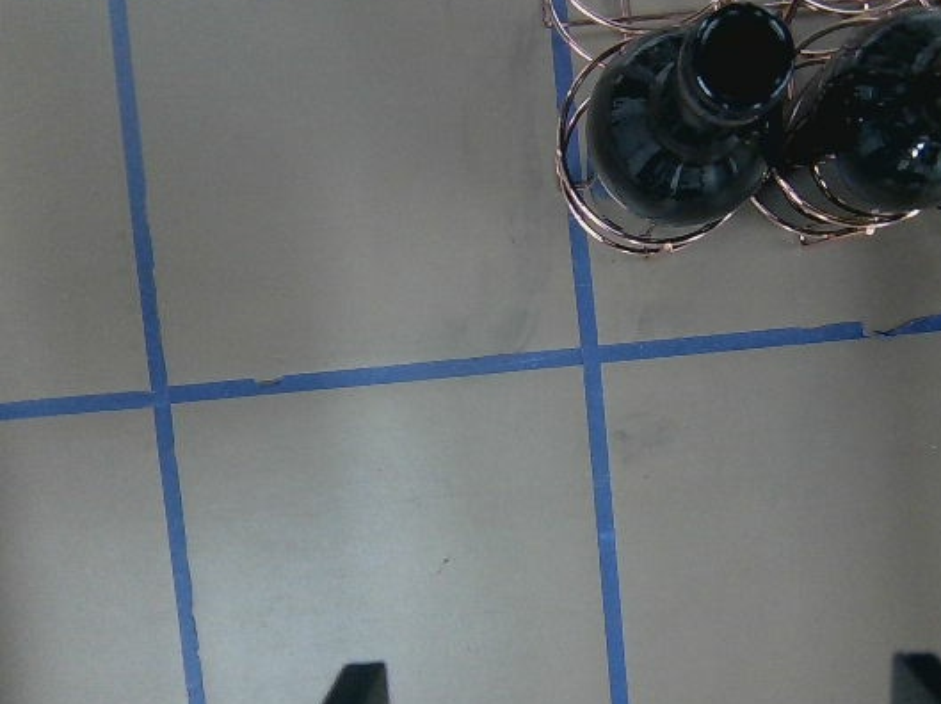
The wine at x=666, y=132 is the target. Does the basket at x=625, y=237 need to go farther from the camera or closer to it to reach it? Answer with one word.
closer
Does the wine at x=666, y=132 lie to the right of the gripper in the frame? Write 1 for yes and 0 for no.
1
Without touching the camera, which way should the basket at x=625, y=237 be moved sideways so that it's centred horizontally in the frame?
left
